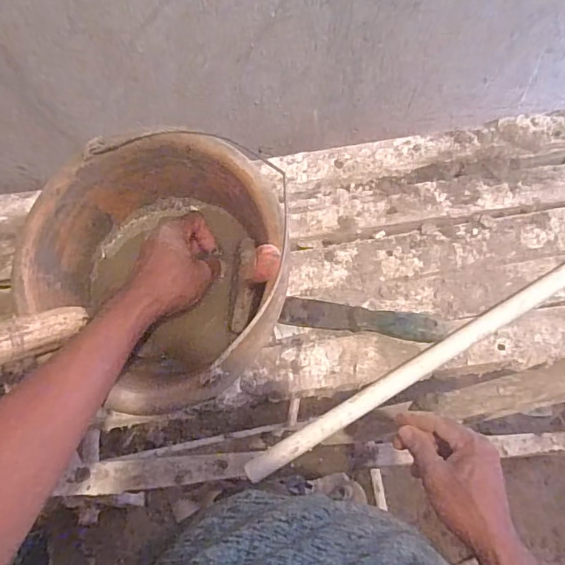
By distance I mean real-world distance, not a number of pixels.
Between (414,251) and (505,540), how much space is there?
32.0 centimetres

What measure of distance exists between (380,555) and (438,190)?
44.1 centimetres

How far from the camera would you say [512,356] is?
1.883 feet

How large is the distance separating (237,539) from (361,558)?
82 millimetres

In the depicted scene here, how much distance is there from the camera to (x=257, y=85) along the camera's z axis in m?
1.12

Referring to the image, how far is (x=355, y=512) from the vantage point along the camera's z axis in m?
0.41

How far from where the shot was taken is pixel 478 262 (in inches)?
24.37

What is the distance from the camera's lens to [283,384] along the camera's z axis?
1.886 ft

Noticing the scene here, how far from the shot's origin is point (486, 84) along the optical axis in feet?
4.11

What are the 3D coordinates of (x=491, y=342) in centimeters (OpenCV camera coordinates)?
(23.7, 6.7, 57.7)

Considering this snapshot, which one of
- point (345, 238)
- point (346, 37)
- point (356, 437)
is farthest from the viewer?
point (346, 37)

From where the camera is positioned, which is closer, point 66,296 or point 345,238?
point 66,296

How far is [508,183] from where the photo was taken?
642 mm

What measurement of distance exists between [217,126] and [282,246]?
33.96 inches

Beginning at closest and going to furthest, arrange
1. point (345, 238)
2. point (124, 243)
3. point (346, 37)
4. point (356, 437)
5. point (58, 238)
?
point (58, 238), point (124, 243), point (345, 238), point (356, 437), point (346, 37)

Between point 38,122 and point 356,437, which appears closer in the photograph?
point 356,437

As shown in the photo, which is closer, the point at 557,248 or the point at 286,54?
the point at 557,248

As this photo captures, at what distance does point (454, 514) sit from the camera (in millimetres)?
452

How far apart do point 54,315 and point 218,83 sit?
32.00 inches

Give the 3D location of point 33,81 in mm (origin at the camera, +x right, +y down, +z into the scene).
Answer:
(-502, -406, 1007)

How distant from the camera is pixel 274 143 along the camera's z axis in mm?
1313

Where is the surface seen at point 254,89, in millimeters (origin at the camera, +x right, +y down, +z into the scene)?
(-65, -440, 1130)

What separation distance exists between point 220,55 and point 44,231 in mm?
684
